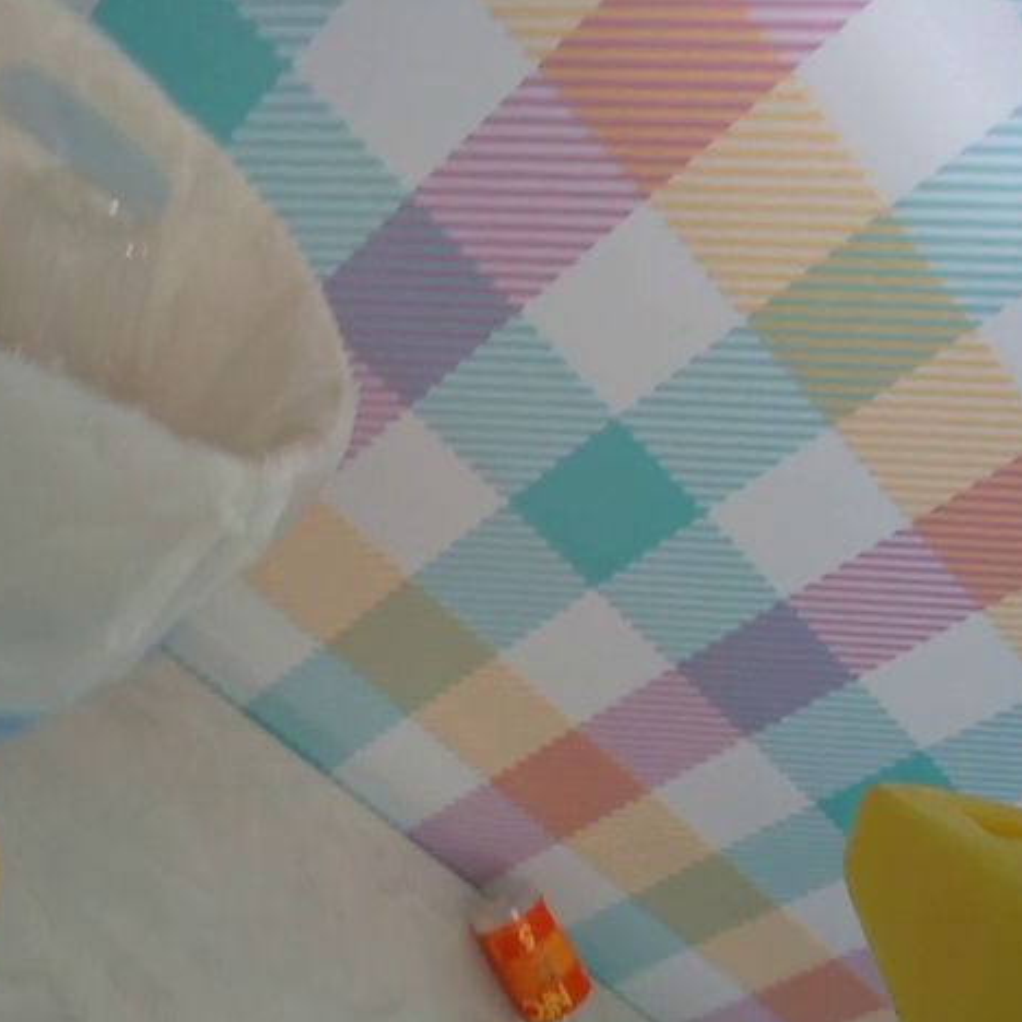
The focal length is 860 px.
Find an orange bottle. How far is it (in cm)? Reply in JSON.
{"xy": [531, 959], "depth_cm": 62.2}
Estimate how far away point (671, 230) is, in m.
0.454
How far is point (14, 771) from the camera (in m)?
0.470
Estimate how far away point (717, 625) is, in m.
0.576
